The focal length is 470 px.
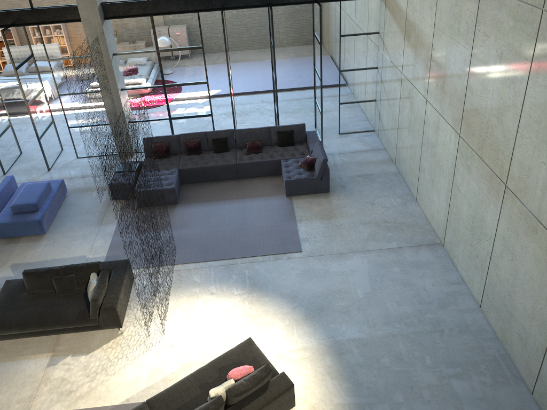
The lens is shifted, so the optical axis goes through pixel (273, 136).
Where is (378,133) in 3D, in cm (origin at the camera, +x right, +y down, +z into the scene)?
(271, -7, 1210)

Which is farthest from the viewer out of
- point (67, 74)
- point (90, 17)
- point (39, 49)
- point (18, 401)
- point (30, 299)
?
point (39, 49)

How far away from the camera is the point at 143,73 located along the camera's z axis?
36.8 ft

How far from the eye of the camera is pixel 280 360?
661 cm

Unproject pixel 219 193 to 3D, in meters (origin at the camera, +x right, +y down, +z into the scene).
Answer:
(-1.19, 1.25, 10.32)

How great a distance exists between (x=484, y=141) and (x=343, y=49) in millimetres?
5379

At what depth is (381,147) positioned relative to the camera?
460 inches

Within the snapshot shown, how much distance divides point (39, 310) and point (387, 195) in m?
6.72

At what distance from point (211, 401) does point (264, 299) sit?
92.3 inches

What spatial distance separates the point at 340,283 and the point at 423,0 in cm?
514

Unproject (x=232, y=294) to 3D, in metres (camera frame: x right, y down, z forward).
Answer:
(-0.68, 2.61, 7.75)

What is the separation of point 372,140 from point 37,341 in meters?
8.41

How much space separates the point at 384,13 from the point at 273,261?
19.9 ft

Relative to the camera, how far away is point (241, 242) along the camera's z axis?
884 cm

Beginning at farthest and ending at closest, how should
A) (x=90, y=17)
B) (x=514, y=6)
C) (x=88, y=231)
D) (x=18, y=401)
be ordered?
(x=90, y=17)
(x=88, y=231)
(x=18, y=401)
(x=514, y=6)

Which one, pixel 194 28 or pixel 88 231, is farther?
pixel 194 28

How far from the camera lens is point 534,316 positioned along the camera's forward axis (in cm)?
573

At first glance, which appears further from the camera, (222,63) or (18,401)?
(222,63)

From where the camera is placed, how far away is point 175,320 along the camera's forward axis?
7.35 metres

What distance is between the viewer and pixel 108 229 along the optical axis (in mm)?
9435

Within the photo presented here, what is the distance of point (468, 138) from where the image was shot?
23.2 feet

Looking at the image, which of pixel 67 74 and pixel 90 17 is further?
pixel 67 74

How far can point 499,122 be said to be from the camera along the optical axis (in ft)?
20.2
